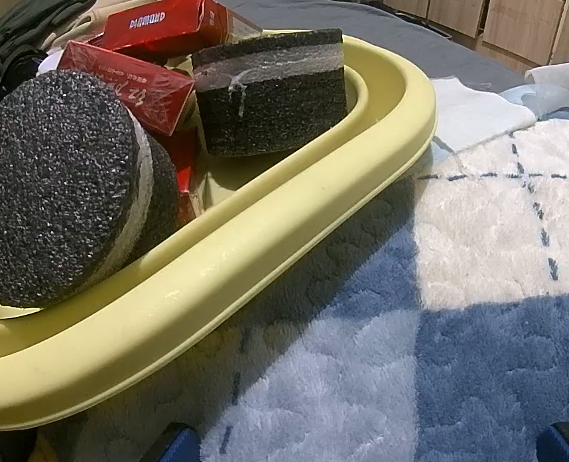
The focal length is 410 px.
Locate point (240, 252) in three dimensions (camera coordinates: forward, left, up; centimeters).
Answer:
(10.3, 1.1, -0.5)

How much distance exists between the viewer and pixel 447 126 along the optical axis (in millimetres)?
203

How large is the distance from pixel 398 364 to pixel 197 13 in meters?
0.166

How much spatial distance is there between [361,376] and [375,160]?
6.6cm

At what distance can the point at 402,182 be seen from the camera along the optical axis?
0.171 m

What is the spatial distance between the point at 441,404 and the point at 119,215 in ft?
0.335

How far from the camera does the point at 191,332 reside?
0.098 metres

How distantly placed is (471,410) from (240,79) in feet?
0.474

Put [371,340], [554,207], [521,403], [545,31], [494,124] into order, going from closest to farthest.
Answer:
[521,403], [371,340], [554,207], [494,124], [545,31]

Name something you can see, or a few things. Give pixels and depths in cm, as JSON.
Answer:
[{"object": "basin", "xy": [165, 316], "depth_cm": 9.5}, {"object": "rectangular black sponge", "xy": [274, 94], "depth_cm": 16.0}, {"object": "round sponge", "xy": [46, 197], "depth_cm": 10.2}]

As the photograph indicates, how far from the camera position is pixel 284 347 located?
0.121m

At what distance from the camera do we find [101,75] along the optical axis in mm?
155

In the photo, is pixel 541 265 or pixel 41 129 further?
pixel 541 265

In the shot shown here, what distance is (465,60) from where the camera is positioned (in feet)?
0.946

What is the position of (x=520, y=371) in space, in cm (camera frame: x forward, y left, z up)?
(10.0, -6.8, -3.9)

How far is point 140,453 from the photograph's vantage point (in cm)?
10.1

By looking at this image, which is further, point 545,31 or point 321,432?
point 545,31

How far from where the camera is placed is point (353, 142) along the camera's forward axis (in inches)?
5.17
